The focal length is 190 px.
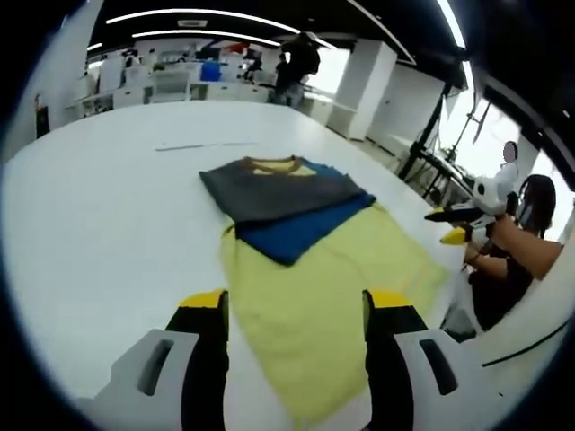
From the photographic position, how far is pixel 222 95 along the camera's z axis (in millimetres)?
1824

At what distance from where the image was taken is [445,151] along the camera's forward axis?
2.315 m

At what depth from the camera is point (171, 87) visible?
137.2 cm

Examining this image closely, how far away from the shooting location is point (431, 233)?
0.399 m

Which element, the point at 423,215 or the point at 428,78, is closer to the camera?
the point at 423,215

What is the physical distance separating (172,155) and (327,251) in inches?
14.09

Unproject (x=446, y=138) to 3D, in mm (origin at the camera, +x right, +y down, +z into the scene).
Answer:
(3381, -1635, 3027)

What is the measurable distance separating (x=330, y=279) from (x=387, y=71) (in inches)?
192.85

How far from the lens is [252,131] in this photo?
545 mm

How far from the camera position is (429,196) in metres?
1.635

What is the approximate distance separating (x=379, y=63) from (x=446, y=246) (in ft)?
14.444

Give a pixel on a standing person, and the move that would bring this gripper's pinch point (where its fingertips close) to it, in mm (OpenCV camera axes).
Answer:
(296, 67), offset (19, -1825, 1738)

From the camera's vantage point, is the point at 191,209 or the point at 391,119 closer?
the point at 191,209

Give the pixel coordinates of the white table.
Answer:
(108, 233)

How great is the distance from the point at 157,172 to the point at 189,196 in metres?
0.102

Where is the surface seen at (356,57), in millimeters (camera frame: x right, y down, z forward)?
(1389, -3548, 3133)

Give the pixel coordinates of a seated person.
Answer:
[517, 250]

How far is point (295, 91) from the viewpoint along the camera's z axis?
6.879 feet

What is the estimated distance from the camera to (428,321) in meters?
0.199

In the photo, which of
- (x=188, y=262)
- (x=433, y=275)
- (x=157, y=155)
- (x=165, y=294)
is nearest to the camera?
(x=165, y=294)
